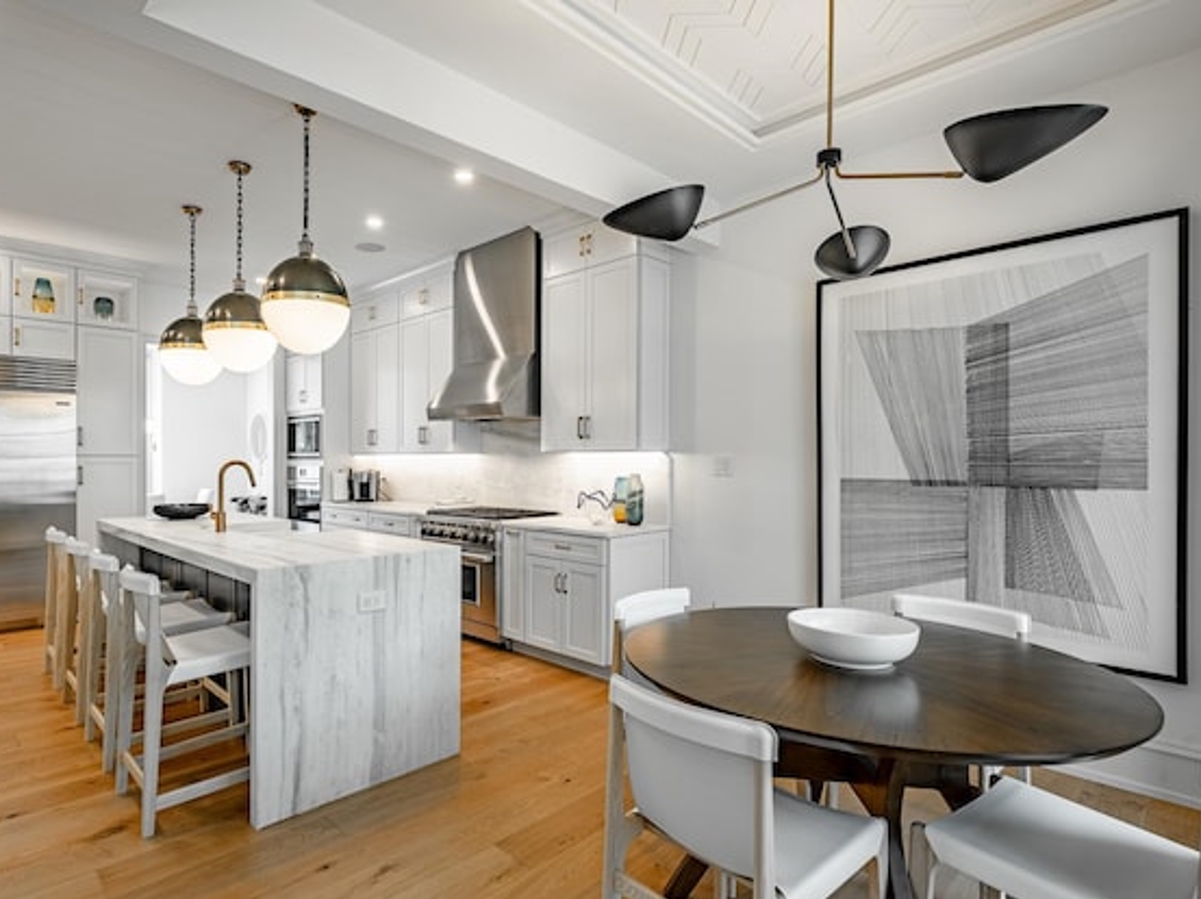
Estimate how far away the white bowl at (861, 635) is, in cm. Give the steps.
Edges: (787, 626), (920, 638)
Real size ~ 32.9 cm
Size in pixels = sqrt((920 - 787)**2 + (638 - 626)**2) = 134 px
Focal length ~ 670 px
Distance from the camera = focal length * real size / size in pixels = 670 * 32.9 / 134 = 164.5 cm
